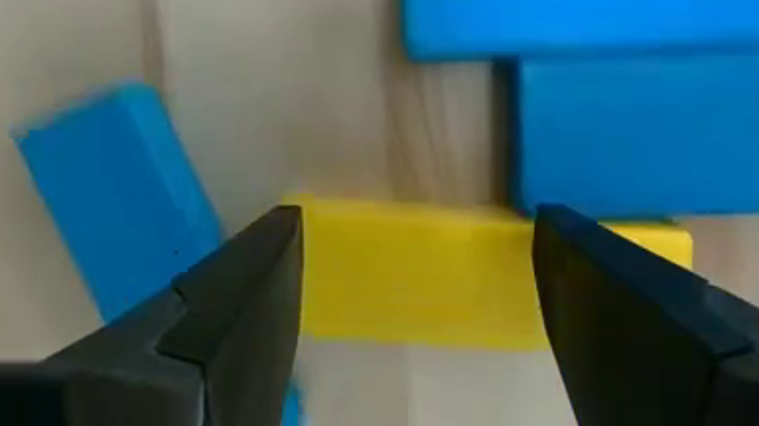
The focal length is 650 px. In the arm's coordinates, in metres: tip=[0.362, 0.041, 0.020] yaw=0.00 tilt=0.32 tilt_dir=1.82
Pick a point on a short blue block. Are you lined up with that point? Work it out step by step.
Short blue block: pixel (119, 190)
Going straight down, the gripper lands at: (417, 224)
Offset right in the picture ≈ -0.056 m
Offset up in the picture ≈ 0.005 m
Picture right, in the arm's axes = (cos(yaw), sin(yaw)) = (cos(0.00), sin(0.00)) = (1.000, 0.000)
Picture up, in the arm's axes = (-sin(yaw), cos(yaw)) = (0.000, 1.000)
Move = offset right * picture right + offset up * picture up = -0.056 * (1.000, 0.000) + 0.005 * (0.000, 1.000) = (-0.056, 0.005) m
Target = tip + move = (0.362, 0.041) + (-0.056, 0.005) = (0.306, 0.046) m
Length of the move = sqrt((-0.056)^2 + 0.005^2) = 0.056 m
Lined up (within 0.02 m)? 0.056 >= 0.02, so no
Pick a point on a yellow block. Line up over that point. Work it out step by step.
Yellow block: pixel (385, 251)
Going straight down, the gripper lands at: (417, 224)
Offset right in the picture ≈ -0.005 m
Offset up in the picture ≈ -0.005 m
Picture right, in the arm's axes = (cos(yaw), sin(yaw)) = (cos(0.00), sin(0.00)) = (1.000, 0.000)
Picture up, in the arm's axes = (-sin(yaw), cos(yaw)) = (0.000, 1.000)
Move = offset right * picture right + offset up * picture up = -0.005 * (1.000, 0.000) + (-0.005) * (0.000, 1.000) = (-0.005, -0.005) m
Target = tip + move = (0.362, 0.041) + (-0.005, -0.005) = (0.357, 0.036) m
Length of the move = sqrt((-0.005)^2 + (-0.005)^2) = 0.007 m
Already lined up (within 0.02 m)? 0.007 < 0.02, so yes
